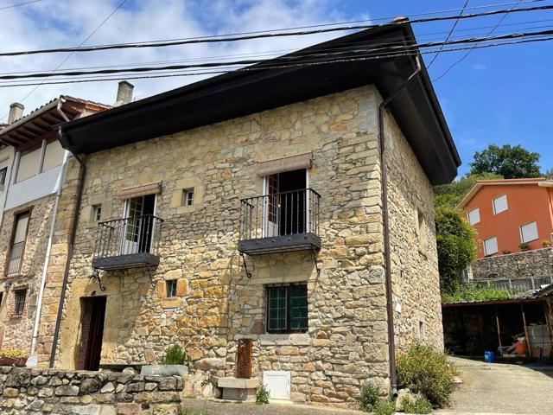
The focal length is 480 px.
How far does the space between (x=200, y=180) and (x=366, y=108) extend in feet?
12.7

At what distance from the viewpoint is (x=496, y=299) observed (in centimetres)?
1625

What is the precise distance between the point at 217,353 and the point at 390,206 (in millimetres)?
4228

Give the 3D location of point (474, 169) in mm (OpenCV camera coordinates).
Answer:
(19174, -3634, 46531)

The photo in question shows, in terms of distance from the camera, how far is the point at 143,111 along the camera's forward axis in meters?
10.7

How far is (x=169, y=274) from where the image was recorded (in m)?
10.1

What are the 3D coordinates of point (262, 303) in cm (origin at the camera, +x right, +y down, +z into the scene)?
(-26, 175, 882)

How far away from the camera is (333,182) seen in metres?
8.83

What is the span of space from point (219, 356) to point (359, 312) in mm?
2826

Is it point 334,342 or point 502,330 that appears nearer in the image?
point 334,342

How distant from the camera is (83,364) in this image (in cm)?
1082

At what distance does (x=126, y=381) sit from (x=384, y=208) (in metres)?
4.99

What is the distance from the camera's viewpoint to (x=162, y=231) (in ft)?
34.6

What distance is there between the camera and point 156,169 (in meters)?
11.2

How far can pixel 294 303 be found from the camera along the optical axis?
8641mm

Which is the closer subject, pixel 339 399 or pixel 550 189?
pixel 339 399

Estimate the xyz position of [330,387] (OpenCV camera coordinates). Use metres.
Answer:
(0.87, 2.89, 7.72)

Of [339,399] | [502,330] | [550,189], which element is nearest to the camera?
[339,399]

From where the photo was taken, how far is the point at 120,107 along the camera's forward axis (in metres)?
10.9

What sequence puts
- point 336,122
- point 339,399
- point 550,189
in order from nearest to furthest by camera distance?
point 339,399
point 336,122
point 550,189

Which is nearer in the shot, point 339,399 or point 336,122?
point 339,399

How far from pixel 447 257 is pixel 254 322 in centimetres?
1456

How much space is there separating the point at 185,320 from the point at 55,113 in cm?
714
